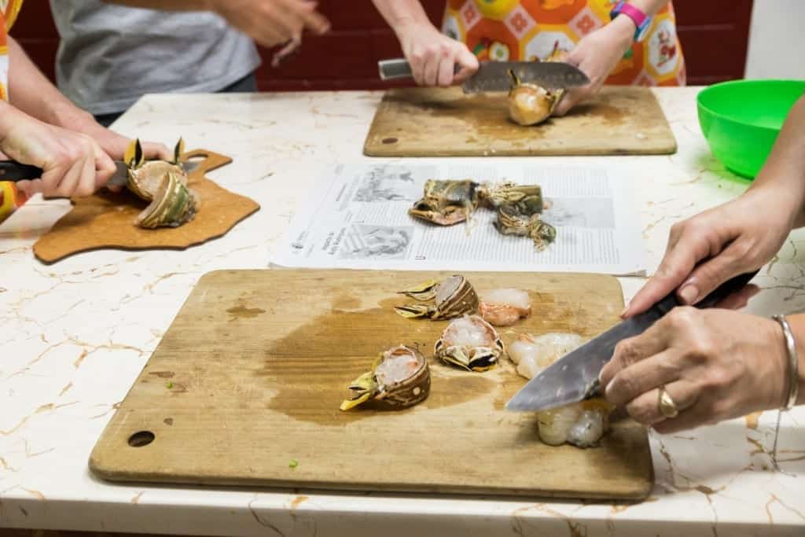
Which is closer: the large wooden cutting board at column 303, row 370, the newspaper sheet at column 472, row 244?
large wooden cutting board
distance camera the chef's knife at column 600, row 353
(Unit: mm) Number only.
1045
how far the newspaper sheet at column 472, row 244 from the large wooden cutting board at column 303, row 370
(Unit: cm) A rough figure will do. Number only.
32
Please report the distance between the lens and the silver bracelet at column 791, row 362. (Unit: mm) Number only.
957
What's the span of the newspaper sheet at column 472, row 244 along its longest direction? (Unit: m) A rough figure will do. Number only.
0.38
